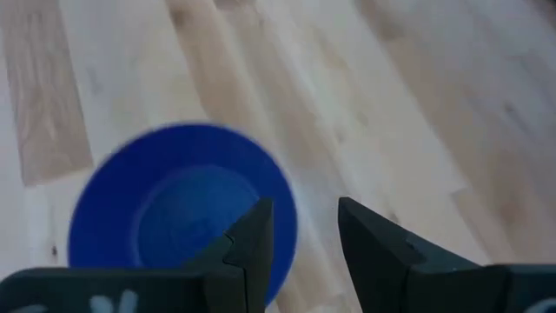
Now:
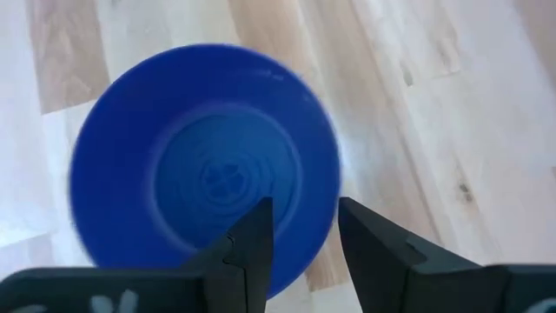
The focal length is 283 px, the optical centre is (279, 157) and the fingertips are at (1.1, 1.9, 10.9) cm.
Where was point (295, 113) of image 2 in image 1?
[258, 170]
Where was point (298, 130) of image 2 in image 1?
[261, 184]
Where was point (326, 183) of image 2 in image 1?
[285, 226]
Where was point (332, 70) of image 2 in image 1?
[283, 136]
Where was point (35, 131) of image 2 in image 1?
[18, 201]
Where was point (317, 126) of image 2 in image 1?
[276, 179]
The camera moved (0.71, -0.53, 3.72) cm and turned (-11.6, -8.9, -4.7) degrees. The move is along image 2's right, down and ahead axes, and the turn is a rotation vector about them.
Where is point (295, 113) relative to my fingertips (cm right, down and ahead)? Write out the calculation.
Same point in image 1: (258, 170)
Lens distortion: small
Corrected for the turn = (258, 170) rotated by (11.6, 8.9, 4.7) degrees = (304, 112)
Parallax in x = 304 - 295 = 9 px, too small to triangulate
Depth ≈ 14.8 cm
Right of the camera = (x - centre x) · depth / focal length = (295 - 279) · 14.8 / 283 = 0.8 cm
Down from the camera = (y - centre y) · depth / focal length = (113 - 157) · 14.8 / 283 = -2.3 cm
Offset = (right, down, depth) - fingertips = (0.8, -2.3, 14.8) - (1.1, 1.9, 10.9) = (-0.3, -4.2, 3.9) cm
If I closed now, would that point be between the fingertips? no
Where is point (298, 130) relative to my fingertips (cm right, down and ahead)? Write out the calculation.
Same point in image 1: (261, 184)
Lens distortion: small
Corrected for the turn = (261, 184) rotated by (11.6, 8.9, 4.7) degrees = (305, 127)
Parallax in x = 305 - 298 = 7 px, too small to triangulate
Depth ≈ 15.1 cm
Right of the camera = (x - centre x) · depth / focal length = (298 - 279) · 15.1 / 283 = 1.0 cm
Down from the camera = (y - centre y) · depth / focal length = (130 - 157) · 15.1 / 283 = -1.4 cm
Offset = (right, down, depth) - fingertips = (1.0, -1.4, 15.1) - (1.1, 1.9, 10.9) = (-0.1, -3.3, 4.2) cm
If I closed now, would that point be between the fingertips? no
